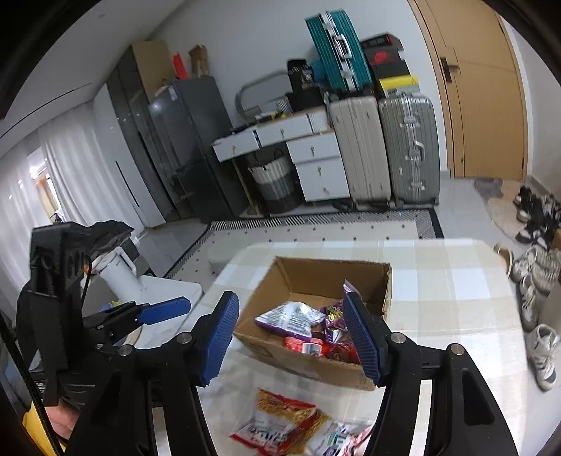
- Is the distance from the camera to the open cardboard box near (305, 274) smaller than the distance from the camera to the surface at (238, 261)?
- yes
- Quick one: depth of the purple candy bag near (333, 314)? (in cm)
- around 35.7 centimeters
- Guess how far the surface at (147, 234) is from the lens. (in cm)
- around 329.7 centimeters
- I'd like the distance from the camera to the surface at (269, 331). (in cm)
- around 35.5 centimeters
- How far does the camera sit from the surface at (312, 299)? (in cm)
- around 42.0 centimeters
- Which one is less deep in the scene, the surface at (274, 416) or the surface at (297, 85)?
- the surface at (274, 416)
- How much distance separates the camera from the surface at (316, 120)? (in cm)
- around 141.2 centimeters
